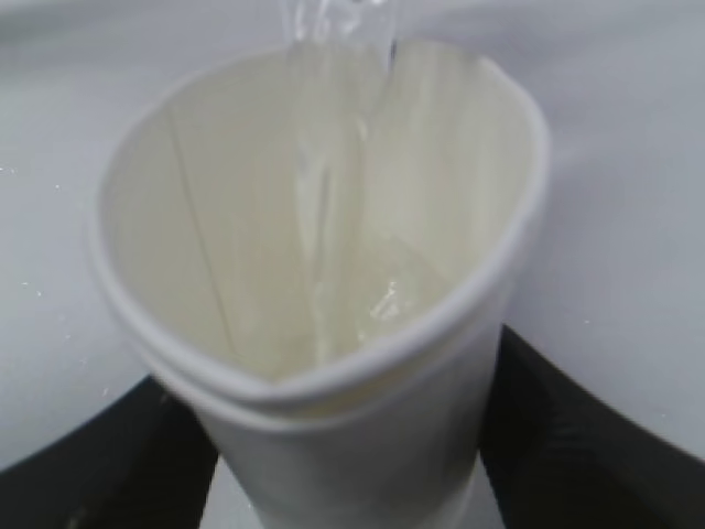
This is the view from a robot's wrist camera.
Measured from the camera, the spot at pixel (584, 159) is 24.9 cm away.
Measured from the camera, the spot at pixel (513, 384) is 9.6 cm away.
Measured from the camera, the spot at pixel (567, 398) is 8.7 cm away.
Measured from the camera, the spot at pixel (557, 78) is 29.9 cm away.
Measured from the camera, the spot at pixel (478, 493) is 14.5 cm away.
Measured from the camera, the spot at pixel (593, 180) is 23.8 cm away.
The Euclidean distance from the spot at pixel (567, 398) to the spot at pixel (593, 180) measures 17.5 cm.
